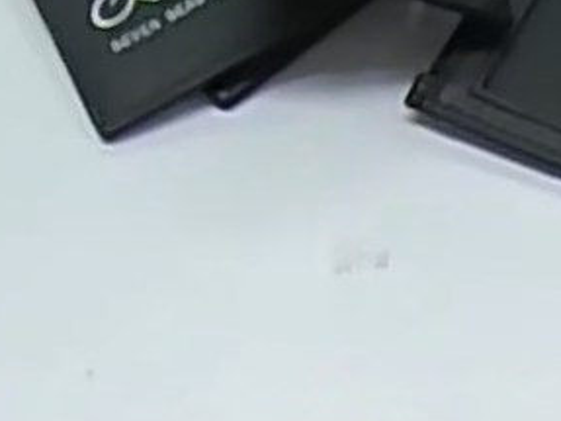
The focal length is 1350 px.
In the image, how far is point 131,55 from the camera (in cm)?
34.3

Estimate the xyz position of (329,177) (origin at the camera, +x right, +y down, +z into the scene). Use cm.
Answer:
(1.2, -0.8, 32.1)

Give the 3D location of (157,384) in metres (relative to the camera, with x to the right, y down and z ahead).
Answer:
(-0.027, 0.038, 0.300)

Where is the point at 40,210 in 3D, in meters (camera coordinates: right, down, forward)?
(-0.057, 0.000, 0.331)

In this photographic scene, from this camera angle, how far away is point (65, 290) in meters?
0.318

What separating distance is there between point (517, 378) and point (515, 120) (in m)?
0.066

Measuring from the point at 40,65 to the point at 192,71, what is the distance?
42mm

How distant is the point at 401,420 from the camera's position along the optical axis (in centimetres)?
28.4

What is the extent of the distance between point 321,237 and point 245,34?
59 millimetres

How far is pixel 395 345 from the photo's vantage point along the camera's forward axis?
29.4 cm

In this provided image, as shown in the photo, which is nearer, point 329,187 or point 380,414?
point 380,414

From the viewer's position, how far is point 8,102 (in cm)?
34.9

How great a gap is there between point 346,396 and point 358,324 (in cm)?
1.7

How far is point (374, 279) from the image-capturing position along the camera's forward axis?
11.98 inches

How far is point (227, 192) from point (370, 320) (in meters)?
0.051

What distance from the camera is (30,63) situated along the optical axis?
353 mm

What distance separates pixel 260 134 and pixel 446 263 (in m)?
0.060

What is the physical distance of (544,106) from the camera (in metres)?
0.317

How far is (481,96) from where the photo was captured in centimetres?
32.0
